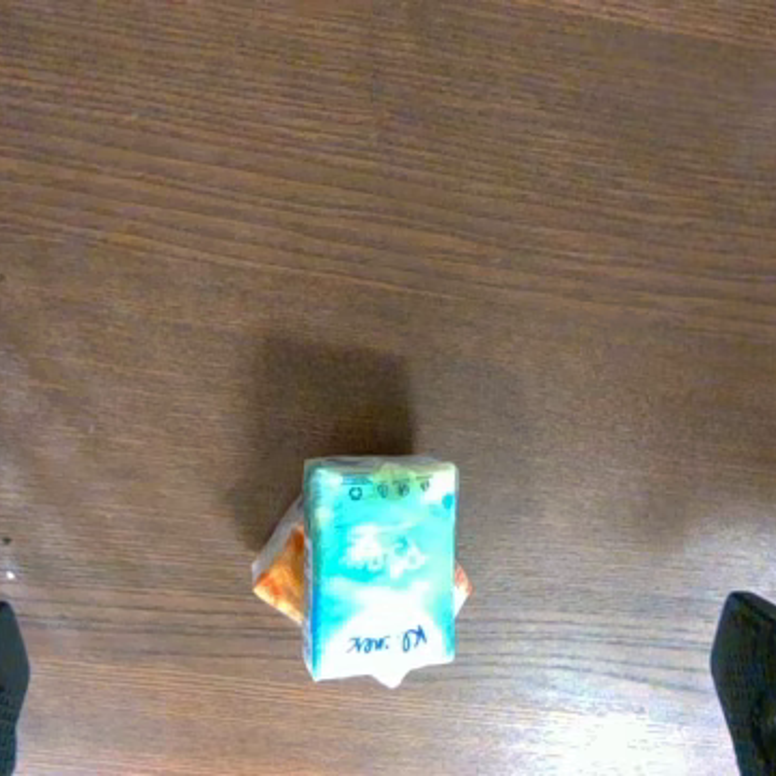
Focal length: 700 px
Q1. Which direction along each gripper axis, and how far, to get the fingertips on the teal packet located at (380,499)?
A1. Right: 0.3cm, down: 6.6cm, forward: 12.6cm

